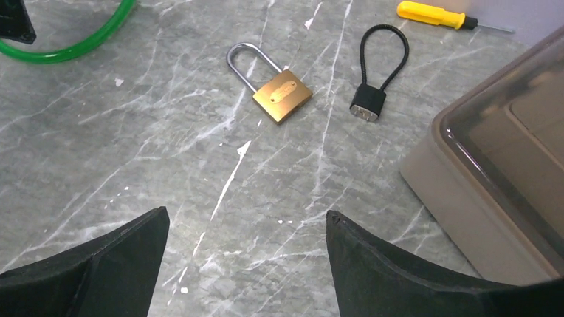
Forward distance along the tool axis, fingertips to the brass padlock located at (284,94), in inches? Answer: 9.0
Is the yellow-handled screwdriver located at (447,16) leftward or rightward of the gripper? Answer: right
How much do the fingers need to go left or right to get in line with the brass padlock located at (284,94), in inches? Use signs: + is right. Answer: +1.5
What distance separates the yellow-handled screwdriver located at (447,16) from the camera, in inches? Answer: 15.9
